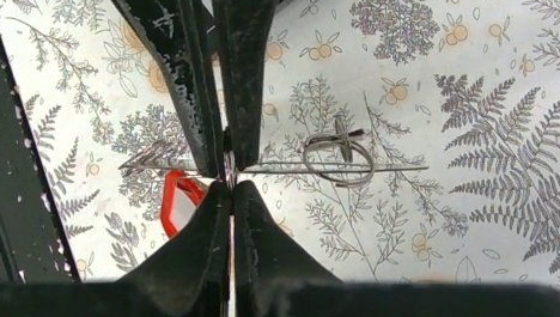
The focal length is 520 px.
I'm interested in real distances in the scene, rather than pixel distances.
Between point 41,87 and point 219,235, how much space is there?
1.110 ft

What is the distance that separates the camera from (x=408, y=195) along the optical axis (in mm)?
377

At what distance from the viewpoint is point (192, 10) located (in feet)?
0.32

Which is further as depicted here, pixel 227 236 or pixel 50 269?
pixel 50 269

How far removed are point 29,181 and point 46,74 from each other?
0.08 m

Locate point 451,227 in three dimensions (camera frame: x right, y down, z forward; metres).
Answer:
(0.119, 0.048, 0.377)

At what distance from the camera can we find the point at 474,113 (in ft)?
1.23

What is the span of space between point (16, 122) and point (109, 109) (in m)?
0.07

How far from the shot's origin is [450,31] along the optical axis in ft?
1.23

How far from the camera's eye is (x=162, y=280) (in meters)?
0.08

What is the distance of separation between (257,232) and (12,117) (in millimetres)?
350

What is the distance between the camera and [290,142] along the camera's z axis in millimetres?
379

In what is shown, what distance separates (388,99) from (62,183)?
0.821 ft

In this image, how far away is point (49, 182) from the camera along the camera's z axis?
38.4cm

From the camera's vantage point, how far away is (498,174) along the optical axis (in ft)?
1.23

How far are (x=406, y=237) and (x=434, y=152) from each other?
6.3 cm

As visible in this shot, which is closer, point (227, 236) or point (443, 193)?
point (227, 236)

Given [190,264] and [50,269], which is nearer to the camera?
[190,264]

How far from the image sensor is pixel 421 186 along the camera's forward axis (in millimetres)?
377

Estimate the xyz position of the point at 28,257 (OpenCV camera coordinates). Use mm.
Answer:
(-192, 76, 384)

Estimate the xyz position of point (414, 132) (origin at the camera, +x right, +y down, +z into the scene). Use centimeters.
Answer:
(9.5, -1.9, 37.7)
